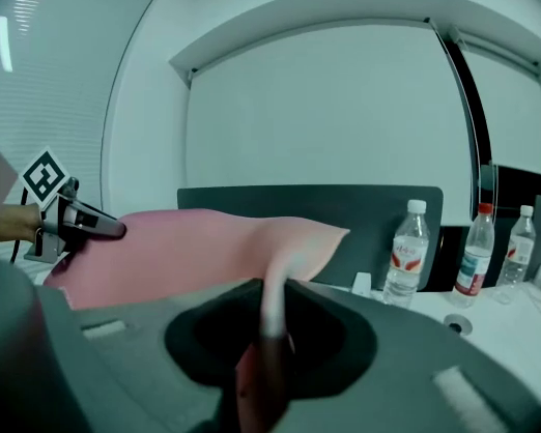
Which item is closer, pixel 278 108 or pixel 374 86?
pixel 374 86

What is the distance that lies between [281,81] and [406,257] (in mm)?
698

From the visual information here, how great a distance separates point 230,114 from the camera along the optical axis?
0.615 meters

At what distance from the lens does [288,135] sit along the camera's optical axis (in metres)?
0.526

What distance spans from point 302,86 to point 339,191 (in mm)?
460

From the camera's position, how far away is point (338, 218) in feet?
1.057

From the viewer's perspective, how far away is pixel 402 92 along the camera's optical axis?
0.327m

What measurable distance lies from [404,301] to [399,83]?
25.43 inches

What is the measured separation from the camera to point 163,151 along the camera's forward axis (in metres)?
0.690

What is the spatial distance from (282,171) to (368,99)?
39.9 cm

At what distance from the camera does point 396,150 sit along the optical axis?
15.21 inches

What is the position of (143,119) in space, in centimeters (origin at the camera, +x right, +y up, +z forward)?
(-62.9, 45.6, 56.0)

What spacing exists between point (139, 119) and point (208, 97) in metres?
0.367

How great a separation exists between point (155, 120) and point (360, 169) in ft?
3.153

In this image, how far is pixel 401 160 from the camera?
38.5cm

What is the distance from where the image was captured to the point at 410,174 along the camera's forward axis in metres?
0.381

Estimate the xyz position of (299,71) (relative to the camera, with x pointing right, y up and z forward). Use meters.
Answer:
(0.108, 0.556, 0.455)

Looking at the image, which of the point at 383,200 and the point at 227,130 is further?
the point at 227,130

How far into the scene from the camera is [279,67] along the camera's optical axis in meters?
0.481

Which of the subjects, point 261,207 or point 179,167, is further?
point 179,167

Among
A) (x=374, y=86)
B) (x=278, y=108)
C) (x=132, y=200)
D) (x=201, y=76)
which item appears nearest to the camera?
(x=374, y=86)

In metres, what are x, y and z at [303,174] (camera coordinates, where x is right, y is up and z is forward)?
(0.115, 0.148, 0.532)

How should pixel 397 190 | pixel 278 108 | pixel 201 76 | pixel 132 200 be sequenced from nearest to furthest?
pixel 397 190
pixel 278 108
pixel 132 200
pixel 201 76
